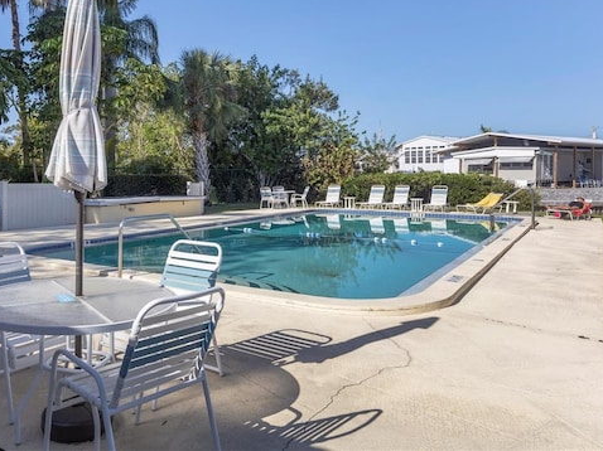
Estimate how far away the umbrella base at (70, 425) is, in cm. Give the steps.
Opposite edges: (41, 422), (93, 422)
Real size ≈ 26.1 cm
Size in the image = 93 − 41 = 52 px
Focal length ≈ 510 px
Distance from the camera = focal length × real size / size in the image = 510 × 26.1 / 52 = 256.0 cm
